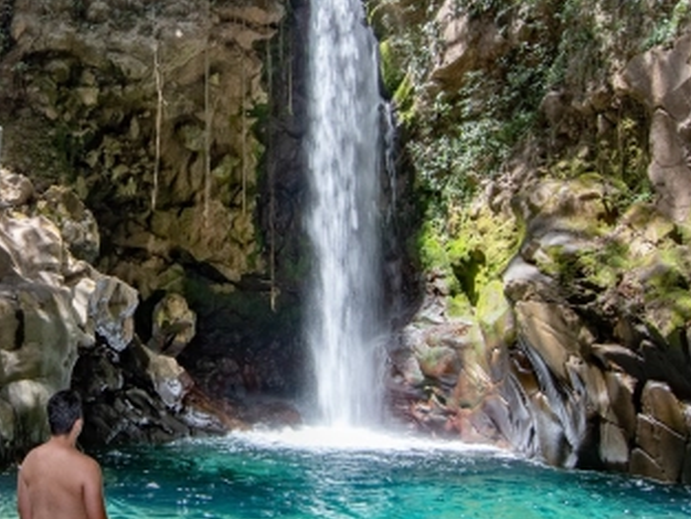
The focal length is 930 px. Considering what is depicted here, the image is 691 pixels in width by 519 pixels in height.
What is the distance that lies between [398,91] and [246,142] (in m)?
3.51

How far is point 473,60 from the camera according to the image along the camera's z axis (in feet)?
62.5

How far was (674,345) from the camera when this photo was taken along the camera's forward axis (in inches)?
531

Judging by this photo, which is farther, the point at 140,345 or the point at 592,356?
the point at 140,345

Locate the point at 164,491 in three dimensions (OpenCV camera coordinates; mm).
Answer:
(-2209, 2818, 11342)

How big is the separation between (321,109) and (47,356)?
403 inches

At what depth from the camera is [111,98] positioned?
19009 millimetres

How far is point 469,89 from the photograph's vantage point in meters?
19.1

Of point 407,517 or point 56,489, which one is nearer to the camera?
point 56,489

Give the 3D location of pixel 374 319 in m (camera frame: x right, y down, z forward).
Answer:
(0.53, 1.24, 20.43)

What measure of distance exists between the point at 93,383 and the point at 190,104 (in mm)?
6803

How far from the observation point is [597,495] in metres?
12.4

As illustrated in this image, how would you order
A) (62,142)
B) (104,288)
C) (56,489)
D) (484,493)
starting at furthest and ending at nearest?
(62,142)
(104,288)
(484,493)
(56,489)

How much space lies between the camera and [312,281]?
2128cm

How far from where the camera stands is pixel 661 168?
49.1ft

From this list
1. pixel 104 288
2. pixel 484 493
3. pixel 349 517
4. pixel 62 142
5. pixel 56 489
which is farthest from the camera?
pixel 62 142

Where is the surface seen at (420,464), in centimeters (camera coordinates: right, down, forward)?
(101, 296, 1430)

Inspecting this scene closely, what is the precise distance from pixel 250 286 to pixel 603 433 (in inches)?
374

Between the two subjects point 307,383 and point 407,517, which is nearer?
point 407,517

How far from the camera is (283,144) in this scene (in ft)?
71.1

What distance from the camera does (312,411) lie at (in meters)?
20.2

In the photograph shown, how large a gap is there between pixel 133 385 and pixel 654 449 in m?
8.79

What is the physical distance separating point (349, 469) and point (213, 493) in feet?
9.40
